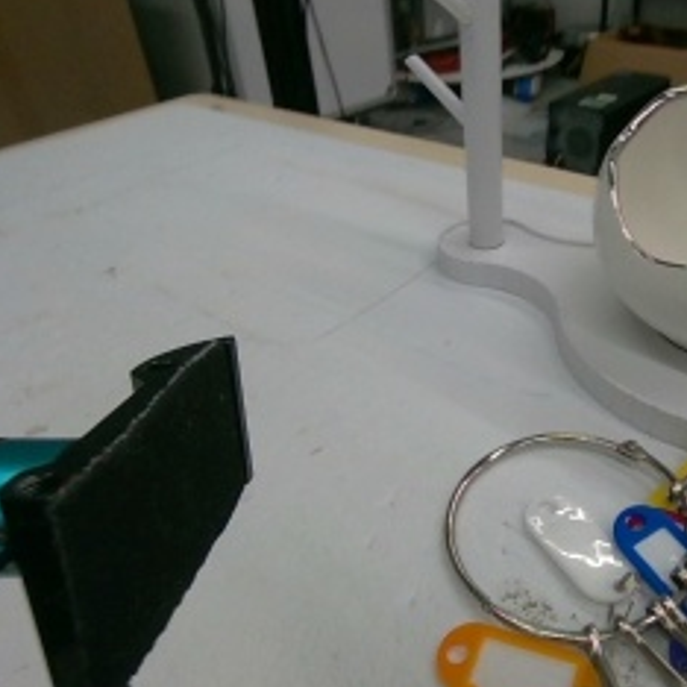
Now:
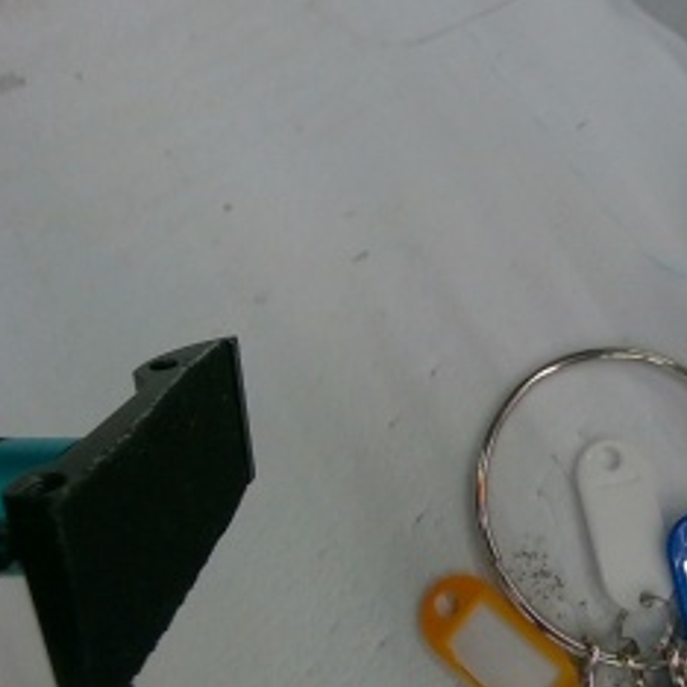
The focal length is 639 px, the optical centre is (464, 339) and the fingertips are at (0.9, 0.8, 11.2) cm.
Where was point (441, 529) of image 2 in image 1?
[434, 602]
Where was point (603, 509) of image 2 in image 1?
[558, 543]
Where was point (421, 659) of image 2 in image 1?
out of view
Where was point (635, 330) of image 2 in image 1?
[531, 430]
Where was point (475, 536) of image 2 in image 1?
[463, 595]
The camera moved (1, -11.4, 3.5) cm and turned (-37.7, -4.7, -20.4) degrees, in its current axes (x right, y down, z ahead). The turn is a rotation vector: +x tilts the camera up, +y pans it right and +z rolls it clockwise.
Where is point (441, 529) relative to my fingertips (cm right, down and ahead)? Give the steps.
Same point in image 1: (434, 602)
Lens distortion: small
Without the rotation = (434, 602) rotated by (37.7, 4.7, 20.4) degrees = (476, 156)
Shift in y = 156 - 529 = -373 px
Pixels from centre = 156 - 339 = -183 px
Depth = (focal length · move down - pixels from centre · move ahead) / shift = (639 · (-11.4) - (-183) · 3.5) / (-373) = (-7284.6 - (-640.5)) / (-373) = -6644.1 / (-373) = 17.8 cm
Right of the camera = (x - centre x) · depth / focal length = (441 - 464) · 17.8 / 639 = -0.6 cm
Down from the camera = (y - centre y) · depth / focal length = (529 - 339) · 17.8 / 639 = 5.3 cm
Offset = (right, down, depth) - fingertips = (-0.6, 5.3, 17.8) - (0.9, 0.8, 11.2) = (-1.5, 4.5, 6.6) cm
Between the fingers? no
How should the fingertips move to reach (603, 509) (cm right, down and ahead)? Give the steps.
Same point in image 1: (558, 543)
Lens distortion: small
Without the rotation = (558, 543) rotated by (37.7, 4.7, 20.4) degrees = (612, 147)
Shift in y = 147 - 509 = -362 px
Pixels from centre = 147 - 339 = -192 px
Depth = (focal length · move down - pixels from centre · move ahead) / shift = (639 · (-11.4) - (-192) · 3.5) / (-362) = (-7284.6 - (-672)) / (-362) = -6612.6 / (-362) = 18.3 cm
Right of the camera = (x - centre x) · depth / focal length = (603 - 464) · 18.3 / 639 = 4.0 cm
Down from the camera = (y - centre y) · depth / focal length = (509 - 339) · 18.3 / 639 = 4.9 cm
Offset = (right, down, depth) - fingertips = (4.0, 4.9, 18.3) - (0.9, 0.8, 11.2) = (3.1, 4.1, 7.1) cm
Between the fingers? no
